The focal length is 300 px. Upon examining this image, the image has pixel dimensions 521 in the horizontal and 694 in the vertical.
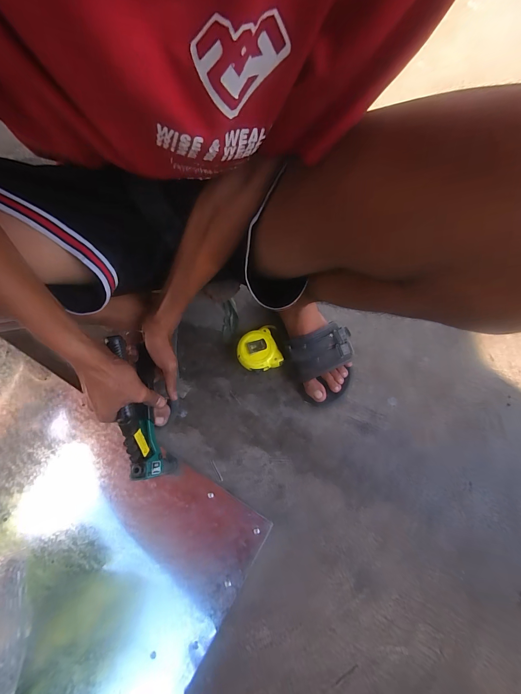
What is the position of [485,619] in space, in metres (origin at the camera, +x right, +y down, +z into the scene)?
(0.311, 0.376, 0.420)

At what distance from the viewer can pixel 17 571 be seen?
45.6cm

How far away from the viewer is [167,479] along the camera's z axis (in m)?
0.496

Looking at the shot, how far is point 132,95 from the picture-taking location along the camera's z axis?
182 millimetres

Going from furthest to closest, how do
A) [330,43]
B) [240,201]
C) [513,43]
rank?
[513,43] → [240,201] → [330,43]

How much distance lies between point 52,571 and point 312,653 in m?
0.398

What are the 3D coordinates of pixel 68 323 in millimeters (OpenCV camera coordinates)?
(-211, -25, 334)

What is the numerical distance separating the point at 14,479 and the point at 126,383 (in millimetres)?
323

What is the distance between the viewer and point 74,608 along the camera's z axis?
0.440 metres

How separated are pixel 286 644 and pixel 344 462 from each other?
0.854ft

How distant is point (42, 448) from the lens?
52.3cm

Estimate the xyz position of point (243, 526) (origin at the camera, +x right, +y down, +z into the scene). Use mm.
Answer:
(-25, 274, 464)

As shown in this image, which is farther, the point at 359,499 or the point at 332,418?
the point at 332,418

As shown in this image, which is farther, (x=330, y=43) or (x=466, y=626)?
(x=466, y=626)

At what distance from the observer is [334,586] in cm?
45.2

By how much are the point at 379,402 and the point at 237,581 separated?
14.14 inches

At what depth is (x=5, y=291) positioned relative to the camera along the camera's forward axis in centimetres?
28.3

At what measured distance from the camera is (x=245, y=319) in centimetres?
61.5

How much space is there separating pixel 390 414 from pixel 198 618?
42.2 centimetres

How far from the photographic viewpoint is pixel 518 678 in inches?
15.52

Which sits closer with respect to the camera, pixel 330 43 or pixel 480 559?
pixel 330 43

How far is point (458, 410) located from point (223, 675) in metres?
0.536

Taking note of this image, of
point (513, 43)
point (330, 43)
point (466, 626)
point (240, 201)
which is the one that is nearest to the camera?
point (330, 43)
